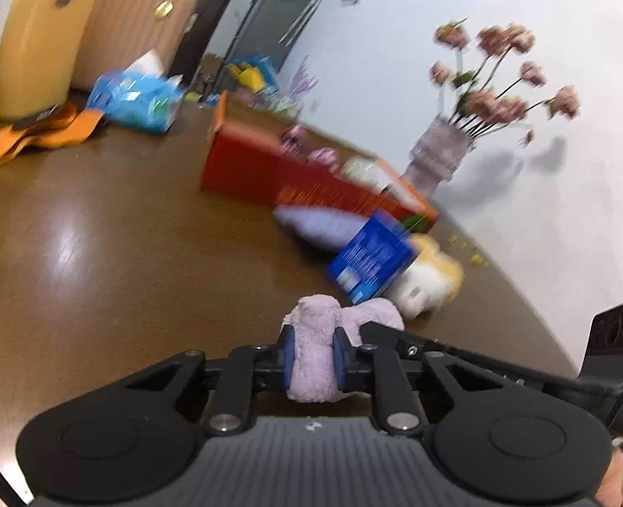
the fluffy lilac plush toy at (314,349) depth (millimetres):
124
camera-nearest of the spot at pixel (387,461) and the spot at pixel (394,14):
spot at pixel (387,461)
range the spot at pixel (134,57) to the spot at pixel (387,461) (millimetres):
570
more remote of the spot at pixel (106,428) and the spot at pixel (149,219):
spot at pixel (149,219)
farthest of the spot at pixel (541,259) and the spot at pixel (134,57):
spot at pixel (541,259)
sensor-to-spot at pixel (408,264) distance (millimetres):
249
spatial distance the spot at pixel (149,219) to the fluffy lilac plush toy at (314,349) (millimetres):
188
